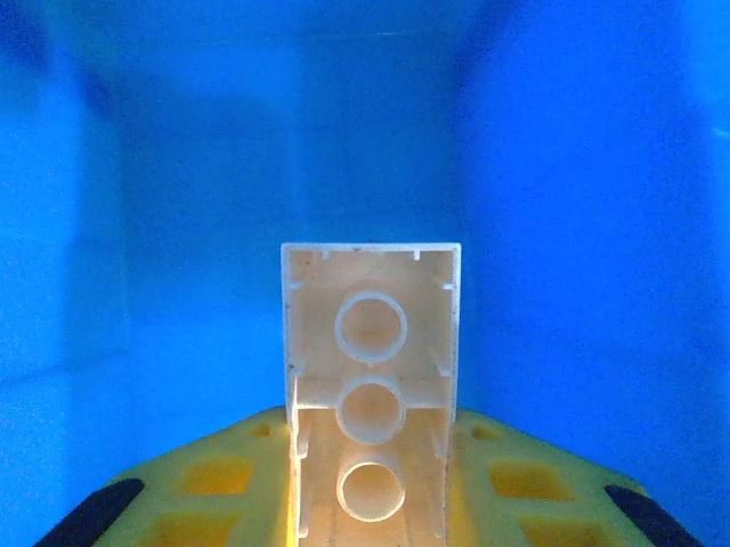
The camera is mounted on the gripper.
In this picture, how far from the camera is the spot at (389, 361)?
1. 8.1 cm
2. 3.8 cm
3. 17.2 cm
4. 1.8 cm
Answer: 1.
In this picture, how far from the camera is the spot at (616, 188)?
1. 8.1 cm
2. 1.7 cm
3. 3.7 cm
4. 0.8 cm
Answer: 1.
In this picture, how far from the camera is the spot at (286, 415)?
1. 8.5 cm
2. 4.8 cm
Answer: 1.
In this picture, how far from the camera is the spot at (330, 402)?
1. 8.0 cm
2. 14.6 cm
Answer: 1.
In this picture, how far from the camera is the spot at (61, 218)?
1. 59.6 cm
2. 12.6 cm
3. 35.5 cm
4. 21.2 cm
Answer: 2.
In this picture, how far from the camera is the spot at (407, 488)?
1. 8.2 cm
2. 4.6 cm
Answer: 1.
